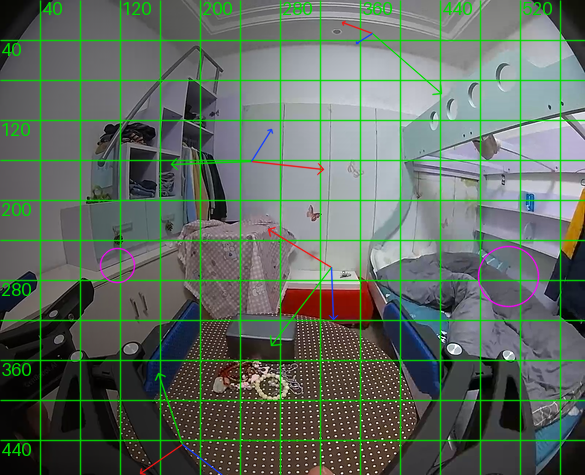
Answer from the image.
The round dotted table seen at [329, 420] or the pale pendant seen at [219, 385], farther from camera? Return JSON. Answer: {"result": "pale pendant"}
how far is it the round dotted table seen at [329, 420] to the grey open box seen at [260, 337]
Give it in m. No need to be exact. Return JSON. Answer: {"result_m": 0.21}
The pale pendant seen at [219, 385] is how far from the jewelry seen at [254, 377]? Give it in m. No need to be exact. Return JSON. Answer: {"result_m": 0.07}
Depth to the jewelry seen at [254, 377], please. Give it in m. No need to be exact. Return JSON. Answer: {"result_m": 0.37}
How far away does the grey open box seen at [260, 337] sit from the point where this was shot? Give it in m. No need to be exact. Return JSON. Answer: {"result_m": 0.41}
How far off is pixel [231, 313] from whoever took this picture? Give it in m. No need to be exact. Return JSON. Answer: {"result_m": 1.25}
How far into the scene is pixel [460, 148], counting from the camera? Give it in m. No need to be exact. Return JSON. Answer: {"result_m": 1.49}
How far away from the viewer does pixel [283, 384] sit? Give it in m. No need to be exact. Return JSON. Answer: {"result_m": 0.35}
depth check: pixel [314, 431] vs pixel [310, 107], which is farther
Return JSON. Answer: {"result": "pixel [310, 107]"}
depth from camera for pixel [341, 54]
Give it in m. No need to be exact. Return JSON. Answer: {"result_m": 1.55}
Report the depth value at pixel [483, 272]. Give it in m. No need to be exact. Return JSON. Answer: {"result_m": 1.06}
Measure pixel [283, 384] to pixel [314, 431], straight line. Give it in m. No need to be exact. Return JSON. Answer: {"result_m": 0.12}
